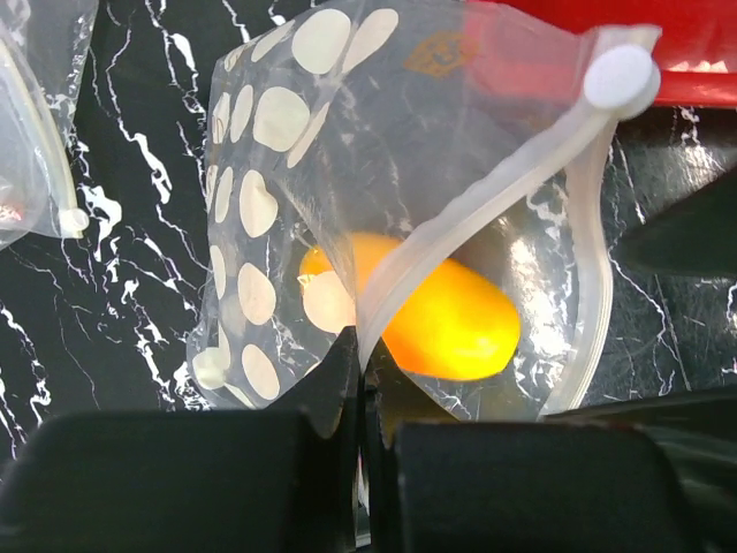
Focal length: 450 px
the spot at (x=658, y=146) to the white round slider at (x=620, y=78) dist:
21 cm
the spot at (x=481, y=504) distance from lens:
3 cm
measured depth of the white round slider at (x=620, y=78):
11 cm
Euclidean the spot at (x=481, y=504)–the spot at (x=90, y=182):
38 cm
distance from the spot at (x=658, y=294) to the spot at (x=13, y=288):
48 cm
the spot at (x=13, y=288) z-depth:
36 cm
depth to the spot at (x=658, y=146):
28 cm
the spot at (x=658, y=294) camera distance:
30 cm
